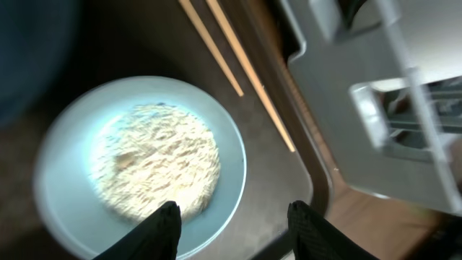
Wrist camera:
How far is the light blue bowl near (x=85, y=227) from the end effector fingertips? My estimate: 4.5 inches.
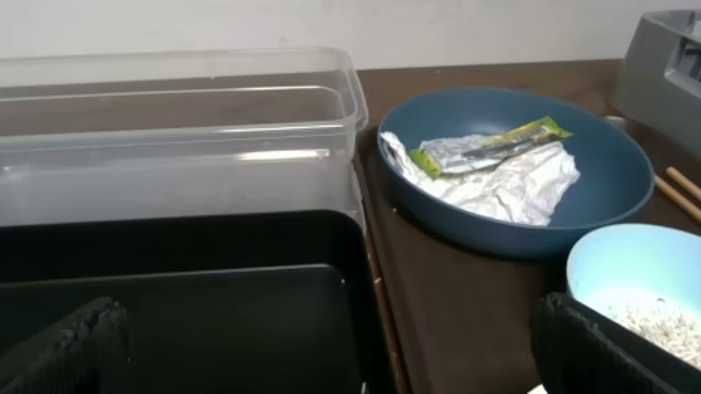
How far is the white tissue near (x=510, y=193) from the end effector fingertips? My estimate: 11.7 inches.
